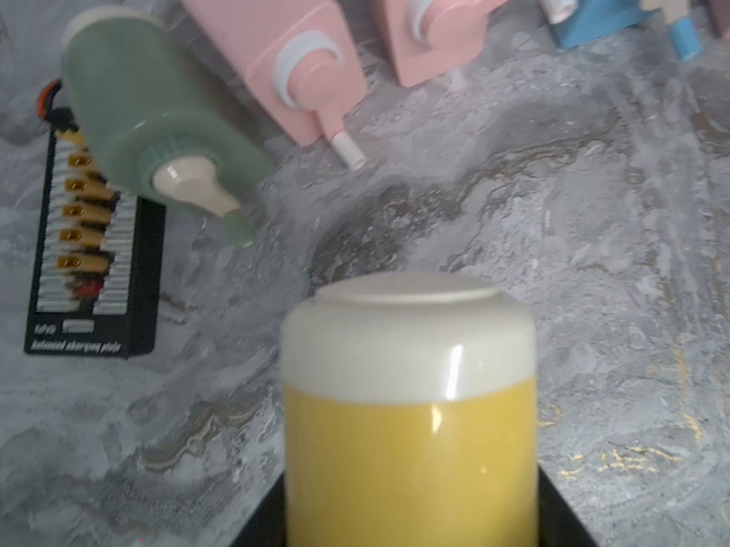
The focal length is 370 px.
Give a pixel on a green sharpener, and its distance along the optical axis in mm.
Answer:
(154,117), 166 mm

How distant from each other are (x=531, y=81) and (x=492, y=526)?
0.735ft

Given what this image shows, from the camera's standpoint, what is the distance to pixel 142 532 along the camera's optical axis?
9.56 inches

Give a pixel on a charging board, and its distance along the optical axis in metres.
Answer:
(91, 248), 0.246 metres

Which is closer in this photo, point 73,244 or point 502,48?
point 502,48

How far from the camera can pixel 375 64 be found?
23.2 centimetres

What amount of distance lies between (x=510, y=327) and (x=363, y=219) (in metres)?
0.168

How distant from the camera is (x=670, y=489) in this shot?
0.578ft

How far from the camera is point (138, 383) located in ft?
0.824

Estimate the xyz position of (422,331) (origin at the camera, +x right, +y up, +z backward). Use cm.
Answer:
(1.0, -0.9, -6.1)

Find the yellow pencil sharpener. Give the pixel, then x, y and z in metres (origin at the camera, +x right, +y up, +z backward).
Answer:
[410,436], at (0.008, -0.024, -0.059)

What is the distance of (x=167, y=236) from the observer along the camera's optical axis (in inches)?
10.03

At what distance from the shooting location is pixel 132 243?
240 mm

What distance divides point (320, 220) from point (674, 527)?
250mm

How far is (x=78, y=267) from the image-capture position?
0.795ft

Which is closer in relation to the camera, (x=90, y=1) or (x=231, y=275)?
(x=231, y=275)

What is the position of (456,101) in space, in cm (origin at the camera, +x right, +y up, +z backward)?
(5.7, 9.9, -21.8)

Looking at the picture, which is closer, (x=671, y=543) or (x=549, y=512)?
(x=549, y=512)

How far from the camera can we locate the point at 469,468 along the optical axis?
60mm

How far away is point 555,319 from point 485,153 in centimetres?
10.0
